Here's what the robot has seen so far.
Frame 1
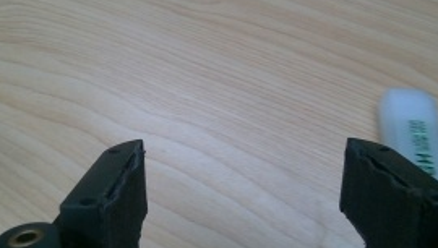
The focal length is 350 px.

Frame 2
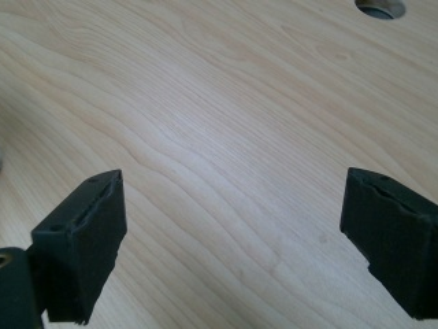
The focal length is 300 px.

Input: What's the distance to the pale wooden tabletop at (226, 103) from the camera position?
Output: Around 22.6cm.
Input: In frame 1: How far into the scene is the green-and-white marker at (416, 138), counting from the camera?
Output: 15.6cm.
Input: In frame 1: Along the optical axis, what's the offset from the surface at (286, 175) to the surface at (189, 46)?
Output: Around 5.3cm deeper.
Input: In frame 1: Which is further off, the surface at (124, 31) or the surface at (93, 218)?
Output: The more distant is the surface at (124, 31).
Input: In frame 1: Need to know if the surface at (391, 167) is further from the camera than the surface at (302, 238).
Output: No.
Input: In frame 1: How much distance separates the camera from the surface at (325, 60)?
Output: I'd estimate 20.6cm.
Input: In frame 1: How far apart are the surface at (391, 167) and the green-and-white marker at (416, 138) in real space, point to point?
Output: Looks like 8.9cm.
